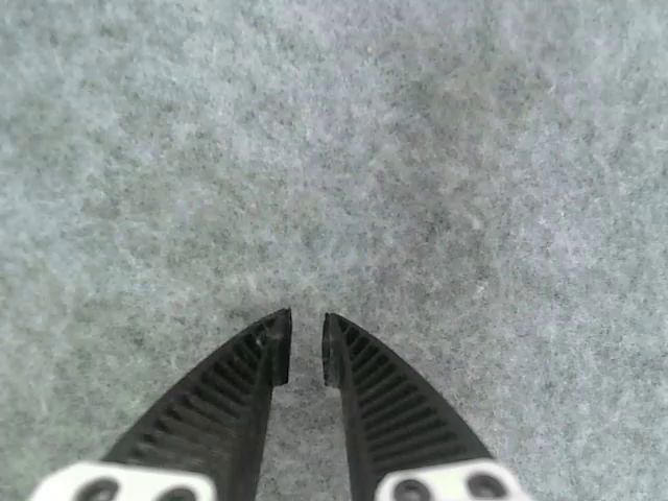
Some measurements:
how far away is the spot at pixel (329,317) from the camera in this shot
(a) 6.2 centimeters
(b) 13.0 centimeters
b
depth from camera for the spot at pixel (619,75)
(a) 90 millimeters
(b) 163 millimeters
b
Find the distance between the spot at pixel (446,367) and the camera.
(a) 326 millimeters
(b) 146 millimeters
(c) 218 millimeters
b
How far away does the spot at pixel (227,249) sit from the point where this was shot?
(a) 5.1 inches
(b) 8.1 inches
a
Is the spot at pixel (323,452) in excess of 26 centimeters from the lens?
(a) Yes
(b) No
b
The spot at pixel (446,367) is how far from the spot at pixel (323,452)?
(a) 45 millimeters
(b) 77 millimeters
a
